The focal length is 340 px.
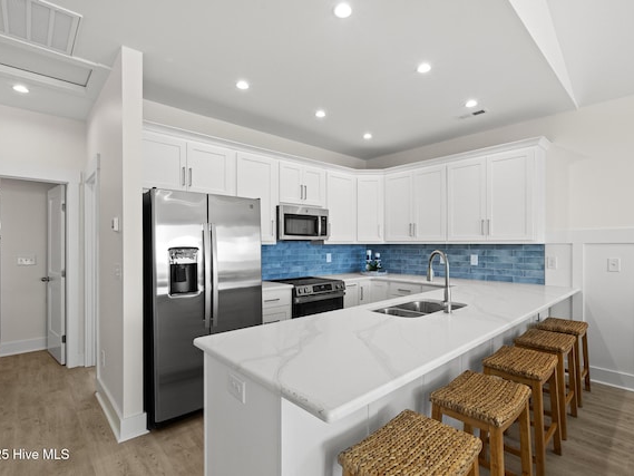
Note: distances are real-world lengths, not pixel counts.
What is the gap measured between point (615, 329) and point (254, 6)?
388 centimetres

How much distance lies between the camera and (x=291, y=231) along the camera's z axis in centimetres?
375

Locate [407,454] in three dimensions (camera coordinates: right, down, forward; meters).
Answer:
(0.30, 0.71, 1.10)

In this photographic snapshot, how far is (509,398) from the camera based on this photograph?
1.48m

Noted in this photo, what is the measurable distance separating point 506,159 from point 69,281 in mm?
4766

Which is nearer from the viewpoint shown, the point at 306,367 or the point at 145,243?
the point at 306,367

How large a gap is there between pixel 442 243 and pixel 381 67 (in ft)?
7.46

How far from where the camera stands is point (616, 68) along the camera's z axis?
269 centimetres

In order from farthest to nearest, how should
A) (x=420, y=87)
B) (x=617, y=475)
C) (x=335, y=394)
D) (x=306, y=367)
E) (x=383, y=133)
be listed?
(x=383, y=133) → (x=420, y=87) → (x=617, y=475) → (x=306, y=367) → (x=335, y=394)

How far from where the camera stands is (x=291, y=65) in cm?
251

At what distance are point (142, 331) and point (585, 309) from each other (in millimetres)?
3845

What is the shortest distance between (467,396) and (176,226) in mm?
2099

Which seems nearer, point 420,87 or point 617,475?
point 617,475

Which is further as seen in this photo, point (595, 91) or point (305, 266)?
point (305, 266)

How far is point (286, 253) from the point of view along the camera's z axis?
4.17m

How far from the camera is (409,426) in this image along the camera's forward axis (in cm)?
125

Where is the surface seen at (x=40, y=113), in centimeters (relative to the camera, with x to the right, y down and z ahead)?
(-281, -127, 351)

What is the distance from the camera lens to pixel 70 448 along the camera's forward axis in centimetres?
222

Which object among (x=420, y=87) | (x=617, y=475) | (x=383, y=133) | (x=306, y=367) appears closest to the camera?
(x=306, y=367)

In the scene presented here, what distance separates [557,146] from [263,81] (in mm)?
2914

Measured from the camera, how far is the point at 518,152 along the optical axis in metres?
3.29

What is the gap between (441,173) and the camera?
390 cm

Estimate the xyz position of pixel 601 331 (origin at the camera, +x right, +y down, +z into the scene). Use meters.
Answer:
(2.64, 0.87, 3.09)
